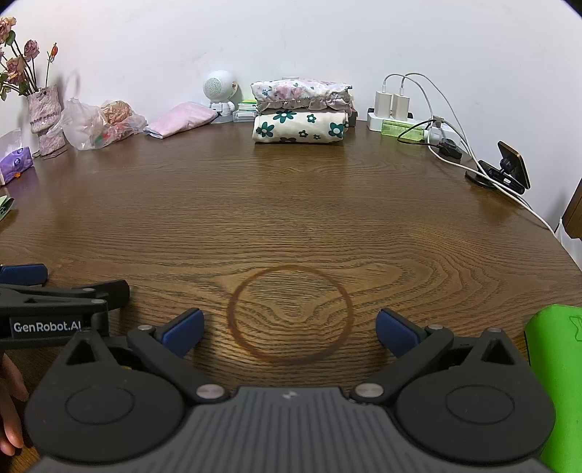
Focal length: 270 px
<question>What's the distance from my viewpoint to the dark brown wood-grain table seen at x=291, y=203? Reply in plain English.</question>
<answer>Relative to the camera, the dark brown wood-grain table seen at x=291, y=203 sits at a depth of 26.5 cm.</answer>
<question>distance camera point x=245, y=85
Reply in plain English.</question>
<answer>Measured from the camera, point x=245, y=85 is 57.8 cm away.</answer>
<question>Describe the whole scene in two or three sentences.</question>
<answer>A brown wood-grain table stands against a white wall, with a faint circle marked on its surface and a black gripper with blue parts in the foreground. Along the back are a vase of flowers, a clear plastic bag, a pink cloth, a small white rounded device, a stack of patterned fabric and some white plugs with cables. Something bright green shows at the right edge.</answer>
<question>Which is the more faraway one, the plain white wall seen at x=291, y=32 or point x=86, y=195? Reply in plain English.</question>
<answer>Between the plain white wall seen at x=291, y=32 and point x=86, y=195, the greater distance from the camera belongs to the plain white wall seen at x=291, y=32.</answer>
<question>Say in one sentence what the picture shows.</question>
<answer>The picture shows a black gripper in front of a mostly clear wooden table, with flowers, fabrics and electronics along the far side.</answer>
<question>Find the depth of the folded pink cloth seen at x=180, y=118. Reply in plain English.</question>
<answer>The distance from the camera to the folded pink cloth seen at x=180, y=118 is 52.9 cm.</answer>
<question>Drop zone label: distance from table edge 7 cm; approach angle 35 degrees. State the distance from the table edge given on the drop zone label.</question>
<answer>The distance from the table edge is 7 cm.</answer>
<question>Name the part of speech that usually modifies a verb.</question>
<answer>An adverb</answer>
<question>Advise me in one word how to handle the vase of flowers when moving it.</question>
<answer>Gently</answer>
